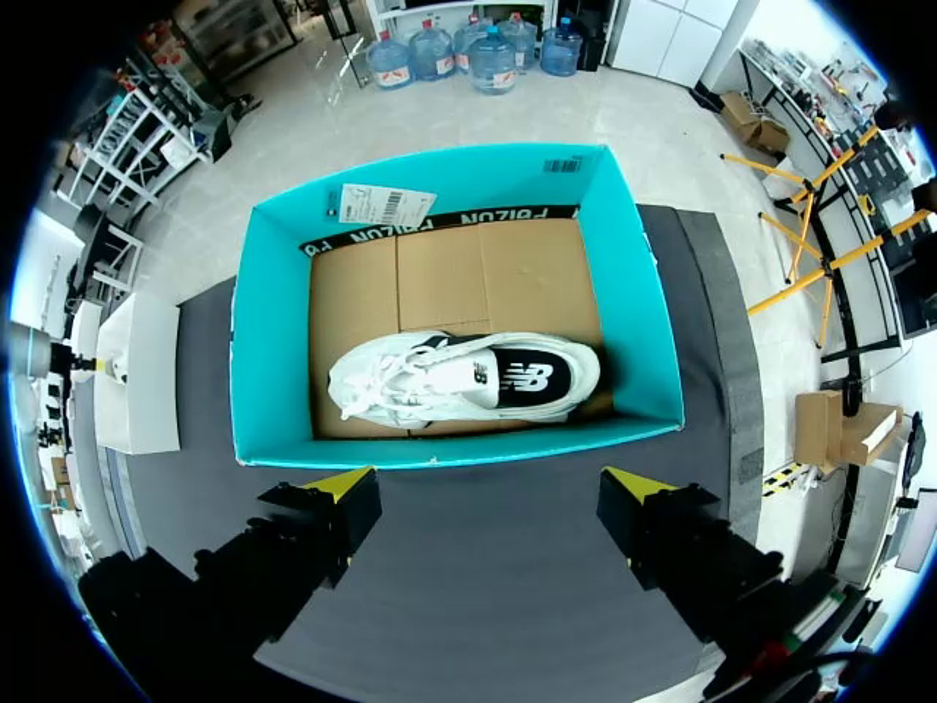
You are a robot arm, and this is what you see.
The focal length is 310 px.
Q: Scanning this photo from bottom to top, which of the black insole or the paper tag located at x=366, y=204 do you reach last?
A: the paper tag
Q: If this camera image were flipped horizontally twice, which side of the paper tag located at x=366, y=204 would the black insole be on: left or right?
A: right
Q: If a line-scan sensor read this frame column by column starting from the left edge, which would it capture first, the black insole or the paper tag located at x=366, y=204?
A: the paper tag
